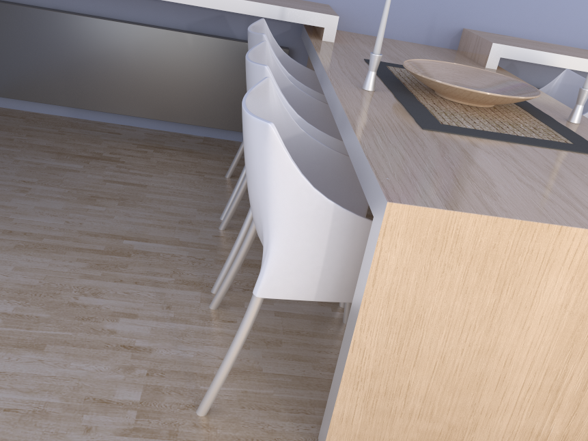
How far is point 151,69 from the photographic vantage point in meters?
3.27

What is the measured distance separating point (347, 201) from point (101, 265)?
91cm

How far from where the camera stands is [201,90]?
333 cm

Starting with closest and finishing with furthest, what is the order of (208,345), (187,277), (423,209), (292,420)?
1. (423,209)
2. (292,420)
3. (208,345)
4. (187,277)

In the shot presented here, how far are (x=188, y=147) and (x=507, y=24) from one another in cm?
189

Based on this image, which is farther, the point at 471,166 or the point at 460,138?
the point at 460,138

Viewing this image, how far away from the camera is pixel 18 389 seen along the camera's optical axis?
1548mm

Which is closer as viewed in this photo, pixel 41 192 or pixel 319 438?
pixel 319 438

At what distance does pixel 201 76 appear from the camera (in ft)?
10.8

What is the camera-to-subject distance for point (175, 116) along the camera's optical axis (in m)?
3.39

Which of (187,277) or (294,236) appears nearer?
(294,236)

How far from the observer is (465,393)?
1421 millimetres

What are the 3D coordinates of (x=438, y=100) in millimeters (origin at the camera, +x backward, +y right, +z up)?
(-2113, 506, 422)

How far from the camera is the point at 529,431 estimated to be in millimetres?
1486

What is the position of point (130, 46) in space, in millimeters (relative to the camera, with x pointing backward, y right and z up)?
(-3207, -869, 925)

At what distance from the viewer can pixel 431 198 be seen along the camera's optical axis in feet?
4.10

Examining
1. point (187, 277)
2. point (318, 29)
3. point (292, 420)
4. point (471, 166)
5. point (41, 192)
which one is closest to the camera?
point (471, 166)

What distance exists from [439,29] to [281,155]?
7.81 ft

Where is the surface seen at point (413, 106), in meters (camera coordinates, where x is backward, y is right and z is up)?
(-1.95, 0.39, 0.37)

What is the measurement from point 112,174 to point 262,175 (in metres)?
1.66

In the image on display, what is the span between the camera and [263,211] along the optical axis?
1412mm

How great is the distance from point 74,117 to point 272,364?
2261 millimetres

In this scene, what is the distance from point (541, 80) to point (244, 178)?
207 cm
